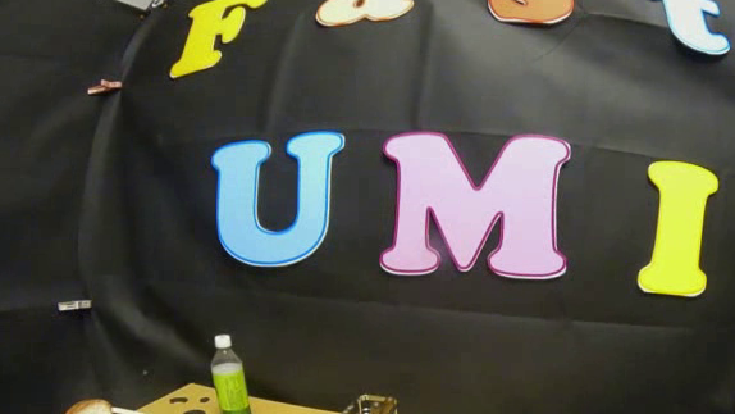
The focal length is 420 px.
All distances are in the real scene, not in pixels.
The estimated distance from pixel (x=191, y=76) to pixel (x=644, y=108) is 111.6 cm.
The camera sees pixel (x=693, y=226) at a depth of 65.5 cm.
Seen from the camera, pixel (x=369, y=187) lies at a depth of 85.1 cm.
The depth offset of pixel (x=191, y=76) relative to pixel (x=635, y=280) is 39.0 cm.
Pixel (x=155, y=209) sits 104.0 cm from the camera.
